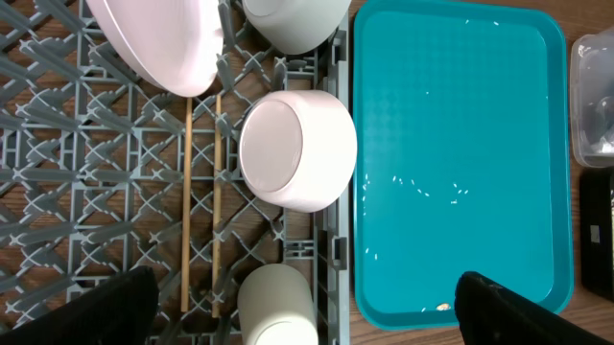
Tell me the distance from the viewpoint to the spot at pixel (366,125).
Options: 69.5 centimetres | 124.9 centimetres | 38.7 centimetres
38.7 centimetres
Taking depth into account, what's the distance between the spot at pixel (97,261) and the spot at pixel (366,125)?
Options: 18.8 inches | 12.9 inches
12.9 inches
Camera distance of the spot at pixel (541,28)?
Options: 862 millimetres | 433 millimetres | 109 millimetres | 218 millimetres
433 millimetres
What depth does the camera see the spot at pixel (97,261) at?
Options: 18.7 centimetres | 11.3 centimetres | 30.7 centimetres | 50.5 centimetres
30.7 centimetres
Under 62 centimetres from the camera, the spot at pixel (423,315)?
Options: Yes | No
Yes
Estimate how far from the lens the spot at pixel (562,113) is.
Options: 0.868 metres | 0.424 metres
0.424 metres
